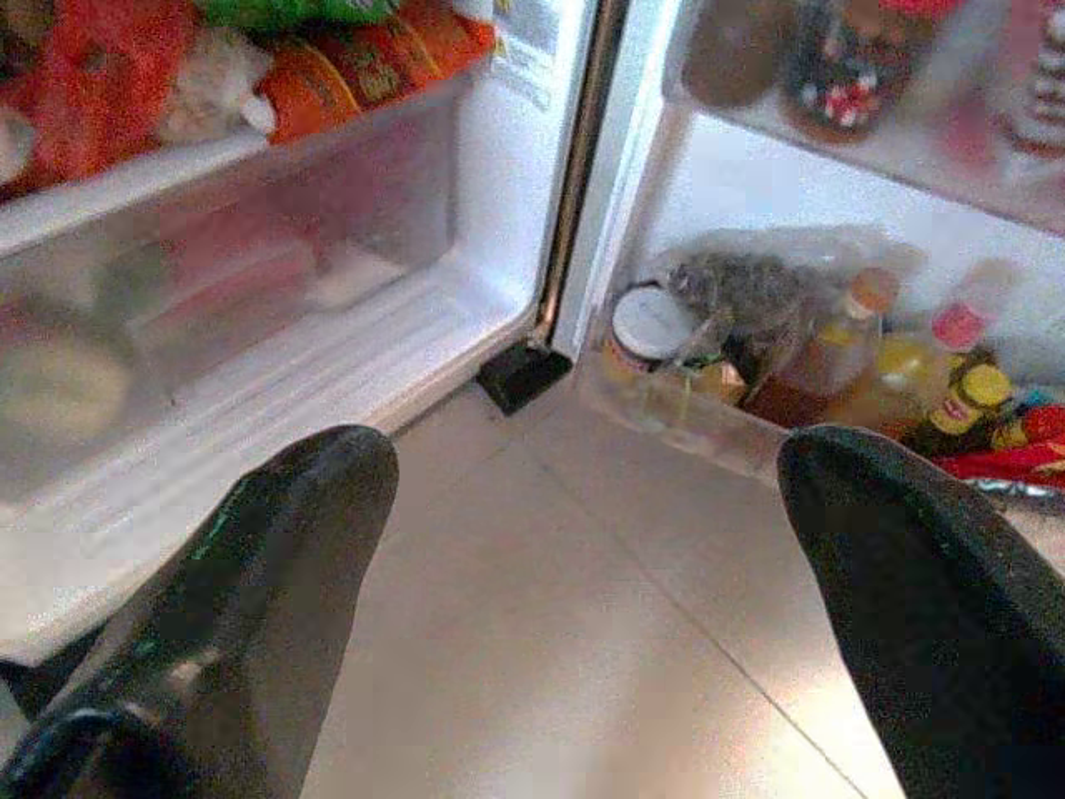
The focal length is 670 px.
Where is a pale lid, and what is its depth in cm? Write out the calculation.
Pixel: (656, 325)
Edge pixels: (628, 350), (673, 297)
Span in the image = sqrt((673 - 628)^2 + (350 - 297)^2) = 70 px
Actual span: about 6.5 cm
Depth = focal length * actual span / span in the image = 670 * 6.5 / 70 = 62.2 cm
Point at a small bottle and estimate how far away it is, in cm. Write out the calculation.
Pixel: (841, 348)
Edge pixels: (813, 336), (859, 374)
Span in the image = sqrt((859 - 813)^2 + (374 - 336)^2) = 60 px
Actual span: about 5.3 cm
Depth = focal length * actual span / span in the image = 670 * 5.3 / 60 = 59.2 cm
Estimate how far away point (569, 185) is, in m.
0.625
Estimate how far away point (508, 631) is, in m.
0.698
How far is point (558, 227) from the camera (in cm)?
67.2
